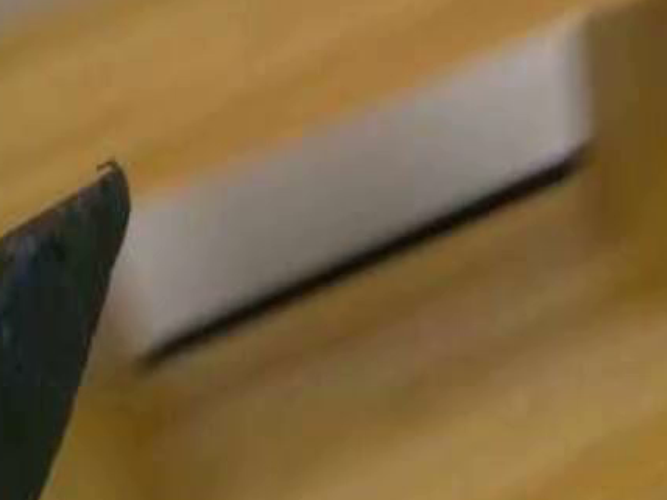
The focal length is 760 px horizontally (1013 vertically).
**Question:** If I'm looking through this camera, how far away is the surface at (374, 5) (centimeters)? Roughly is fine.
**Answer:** The camera is 41 centimeters from the surface at (374, 5).

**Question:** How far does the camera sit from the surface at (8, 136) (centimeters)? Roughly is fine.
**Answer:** I'd estimate 40 centimeters.

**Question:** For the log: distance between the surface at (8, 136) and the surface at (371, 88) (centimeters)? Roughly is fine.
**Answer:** About 19 centimeters, straight-line.

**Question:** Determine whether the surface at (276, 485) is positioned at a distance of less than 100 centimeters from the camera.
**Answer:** Yes.

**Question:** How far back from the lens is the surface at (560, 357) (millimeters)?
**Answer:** Around 715 millimeters.

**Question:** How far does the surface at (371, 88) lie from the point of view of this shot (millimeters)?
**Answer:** About 423 millimeters from the camera.

